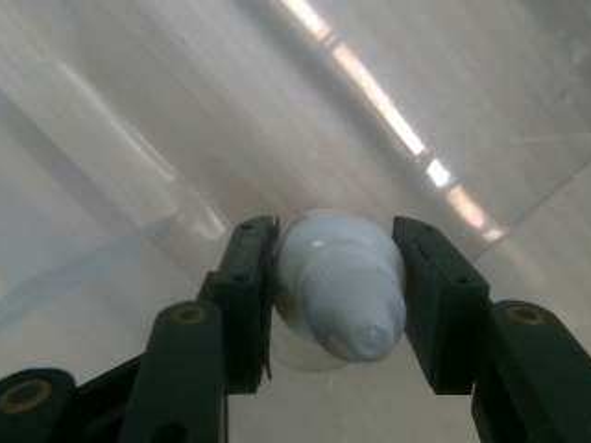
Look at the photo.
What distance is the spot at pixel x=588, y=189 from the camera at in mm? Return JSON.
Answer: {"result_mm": 153}
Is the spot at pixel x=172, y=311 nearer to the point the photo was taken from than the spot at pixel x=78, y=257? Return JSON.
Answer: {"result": true}
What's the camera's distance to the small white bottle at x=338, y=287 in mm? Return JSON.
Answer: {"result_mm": 74}
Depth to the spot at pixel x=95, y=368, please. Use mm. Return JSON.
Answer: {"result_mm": 168}
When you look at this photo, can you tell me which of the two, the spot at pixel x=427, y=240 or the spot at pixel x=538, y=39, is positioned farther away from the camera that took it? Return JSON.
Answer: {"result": "spot at pixel x=538, y=39"}
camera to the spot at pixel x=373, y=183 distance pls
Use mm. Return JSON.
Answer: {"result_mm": 151}
